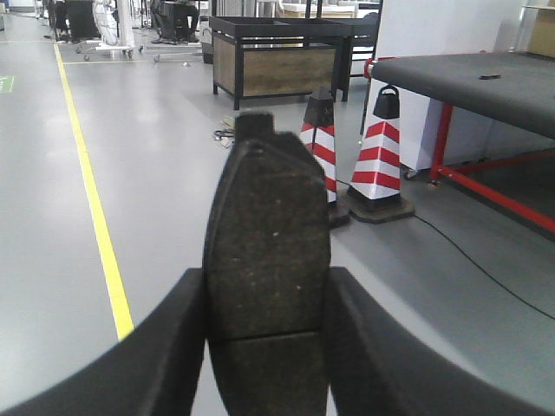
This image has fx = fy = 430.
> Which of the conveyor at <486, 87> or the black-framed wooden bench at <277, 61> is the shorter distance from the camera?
The conveyor.
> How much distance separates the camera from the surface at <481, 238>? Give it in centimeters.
210.8 cm.
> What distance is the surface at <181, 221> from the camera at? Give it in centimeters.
209.7 cm.
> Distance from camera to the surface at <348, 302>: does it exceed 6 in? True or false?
False.
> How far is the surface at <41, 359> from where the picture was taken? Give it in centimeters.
132.3 cm.
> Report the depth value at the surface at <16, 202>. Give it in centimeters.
219.3 cm.
